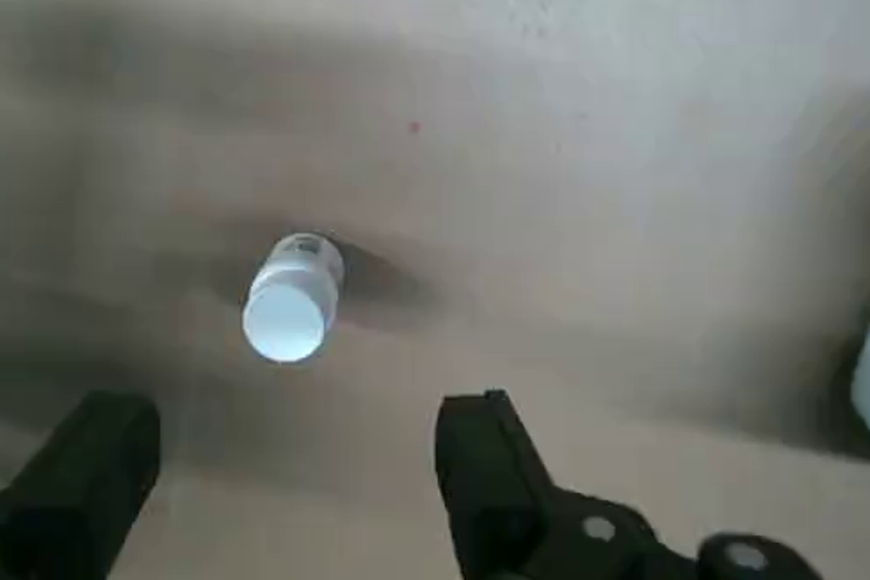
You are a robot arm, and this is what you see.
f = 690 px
(1) Does the small white medicine bottle fit in 5 cm of space side to side?
a: Yes b: No
Solution: a
